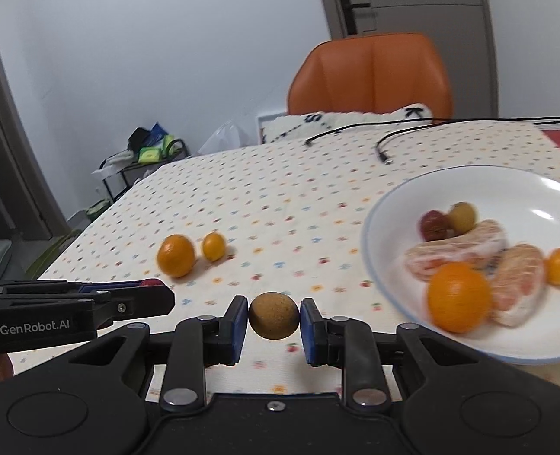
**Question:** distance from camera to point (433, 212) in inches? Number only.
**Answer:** 9.0

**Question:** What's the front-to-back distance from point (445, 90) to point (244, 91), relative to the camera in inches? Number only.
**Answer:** 41.6

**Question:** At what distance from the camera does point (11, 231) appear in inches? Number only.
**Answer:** 105.5

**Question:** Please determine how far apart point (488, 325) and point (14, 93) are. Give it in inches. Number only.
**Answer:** 120.0

